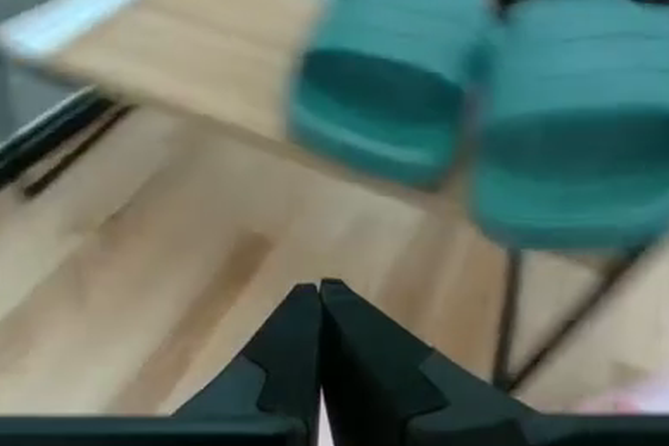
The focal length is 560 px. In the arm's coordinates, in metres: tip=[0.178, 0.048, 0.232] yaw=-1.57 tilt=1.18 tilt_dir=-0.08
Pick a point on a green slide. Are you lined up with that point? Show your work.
Green slide: at (597, 109)
Going straight down, the gripper lands: below the image
Gap right in the image ≈ 0.150 m
Gap up in the image ≈ 0.152 m
Image right, in the arm's axes = (cos(yaw), sin(yaw)) = (cos(-1.57), sin(-1.57)) = (0.001, -1.000)
Image up, in the arm's axes = (-sin(yaw), cos(yaw)) = (1.000, 0.001)
Move = gap right × image right + gap up × image up = 0.150 × (0.001, -1.000) + 0.152 × (1.000, 0.001) = (0.152, -0.150) m
Goal = tip + move = (0.178, 0.048) + (0.152, -0.150) = (0.330, -0.102) m
Distance to move = √(0.152² + (-0.150)²) = 0.214 m
Lined up (within 0.02 m)? 0.214 ≥ 0.02, so no
